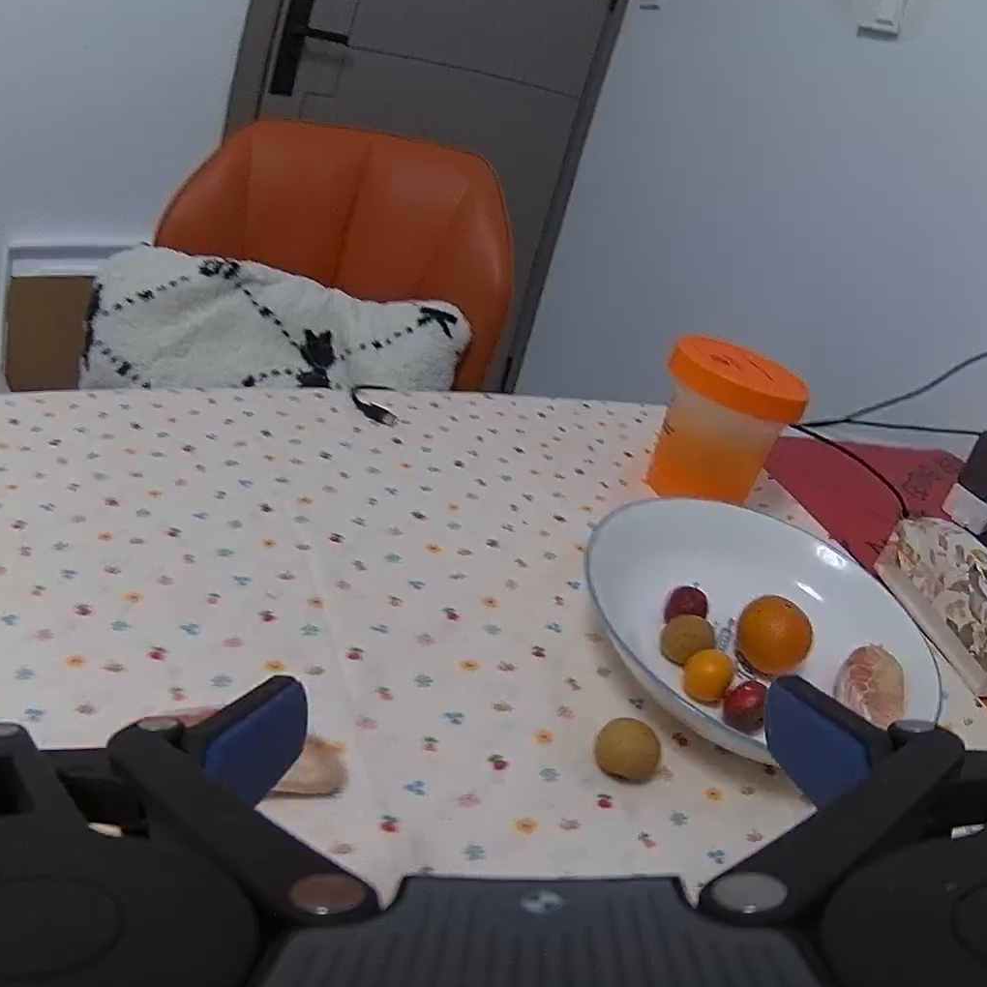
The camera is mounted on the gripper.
<question>Judging by the image, how wide do you think the brown longan located at (626, 746) is? Round it. Write numbers in words.</question>
<answer>three centimetres</answer>
<question>What's the depth of the tissue pack located at (969, 600) in this frame? Round it. Write numbers in words.</question>
<answer>forty-one centimetres</answer>
<question>How far is the brown longan located at (626, 746) to the cushion located at (276, 330)? Round it. Write numbers in words.</question>
<answer>sixty-six centimetres</answer>
<question>Work out which of the cushion located at (276, 330) and the white plate located at (739, 534) is closer to the camera.</question>
<answer>the white plate</answer>
